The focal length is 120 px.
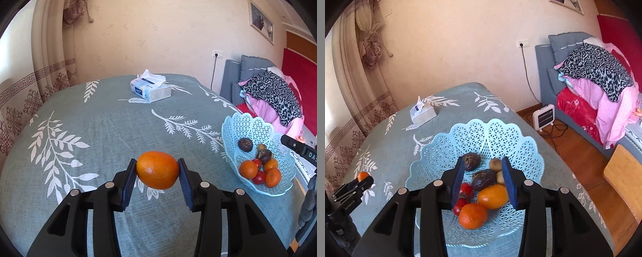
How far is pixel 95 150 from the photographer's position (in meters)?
0.23

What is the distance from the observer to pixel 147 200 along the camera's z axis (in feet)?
0.52

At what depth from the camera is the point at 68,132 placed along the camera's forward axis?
257 millimetres

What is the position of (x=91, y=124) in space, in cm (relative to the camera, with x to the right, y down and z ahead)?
(-17.1, -1.4, 28.4)

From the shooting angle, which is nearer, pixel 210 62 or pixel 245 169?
pixel 245 169

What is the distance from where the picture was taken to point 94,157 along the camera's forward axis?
0.698 feet

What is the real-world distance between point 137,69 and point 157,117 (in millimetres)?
923

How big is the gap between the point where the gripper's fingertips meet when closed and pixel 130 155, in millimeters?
107

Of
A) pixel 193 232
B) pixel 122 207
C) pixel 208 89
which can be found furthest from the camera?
pixel 208 89

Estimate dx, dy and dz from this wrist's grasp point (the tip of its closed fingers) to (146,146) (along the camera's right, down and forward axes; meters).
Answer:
(-0.022, -0.002, 0.111)

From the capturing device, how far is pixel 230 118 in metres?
0.24

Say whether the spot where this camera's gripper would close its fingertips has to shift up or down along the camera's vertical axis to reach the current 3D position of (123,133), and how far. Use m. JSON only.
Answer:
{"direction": "up", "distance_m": 0.028}

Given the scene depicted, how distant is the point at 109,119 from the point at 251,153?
0.37 meters

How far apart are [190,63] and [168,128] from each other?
1.17 meters

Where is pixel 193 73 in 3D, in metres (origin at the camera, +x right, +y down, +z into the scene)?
(0.404, -0.640, 1.229)

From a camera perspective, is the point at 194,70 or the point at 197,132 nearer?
the point at 197,132

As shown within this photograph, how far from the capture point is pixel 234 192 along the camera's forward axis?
0.06 m

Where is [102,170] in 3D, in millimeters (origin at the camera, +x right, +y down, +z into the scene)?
(-97, 71, 195)

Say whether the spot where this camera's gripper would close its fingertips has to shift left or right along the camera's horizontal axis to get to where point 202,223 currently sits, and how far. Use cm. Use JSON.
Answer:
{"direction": "right", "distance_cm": 2.4}

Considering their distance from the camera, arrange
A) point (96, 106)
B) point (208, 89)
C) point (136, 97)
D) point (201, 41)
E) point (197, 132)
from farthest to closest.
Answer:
1. point (201, 41)
2. point (208, 89)
3. point (136, 97)
4. point (96, 106)
5. point (197, 132)

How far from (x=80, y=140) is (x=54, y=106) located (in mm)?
280

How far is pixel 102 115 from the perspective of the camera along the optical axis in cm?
31.6

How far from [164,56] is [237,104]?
105.4 cm

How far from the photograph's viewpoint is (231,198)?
63 millimetres

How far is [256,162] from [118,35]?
121.1 cm

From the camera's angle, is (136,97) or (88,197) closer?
(88,197)

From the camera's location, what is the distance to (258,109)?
0.99 metres
